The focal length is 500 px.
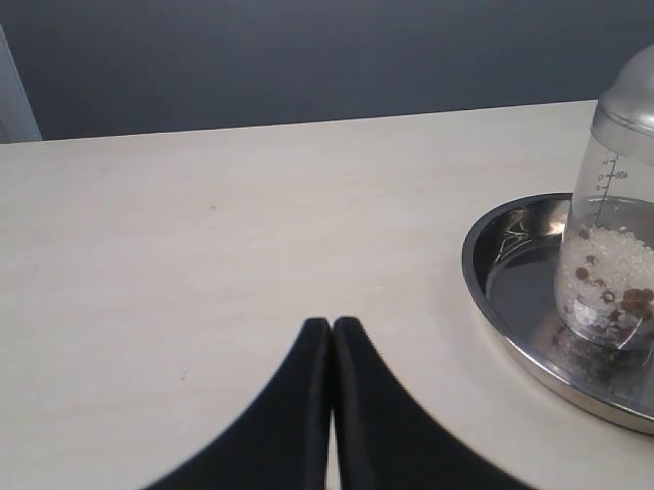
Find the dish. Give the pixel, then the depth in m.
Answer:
[491, 268], 0.411 m

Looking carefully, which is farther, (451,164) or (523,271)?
(451,164)

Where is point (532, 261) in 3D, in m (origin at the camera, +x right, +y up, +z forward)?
(0.174, -0.033, 0.424)

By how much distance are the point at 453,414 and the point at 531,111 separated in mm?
525

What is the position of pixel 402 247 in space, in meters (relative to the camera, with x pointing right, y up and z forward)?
(0.069, -0.022, 0.448)

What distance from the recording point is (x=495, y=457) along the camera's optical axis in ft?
0.933

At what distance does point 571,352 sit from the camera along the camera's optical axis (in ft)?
1.136

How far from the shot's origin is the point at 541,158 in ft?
1.924

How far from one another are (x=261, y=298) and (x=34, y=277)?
0.191m

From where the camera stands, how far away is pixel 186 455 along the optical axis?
28.6cm

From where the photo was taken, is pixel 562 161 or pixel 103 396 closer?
pixel 103 396

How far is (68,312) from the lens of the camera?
0.382 metres

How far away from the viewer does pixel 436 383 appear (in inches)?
12.82

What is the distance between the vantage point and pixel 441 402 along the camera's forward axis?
1.030 feet

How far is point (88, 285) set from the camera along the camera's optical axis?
0.409 m

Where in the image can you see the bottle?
(613, 245)

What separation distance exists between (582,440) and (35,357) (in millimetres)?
352

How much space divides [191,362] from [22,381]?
107 millimetres
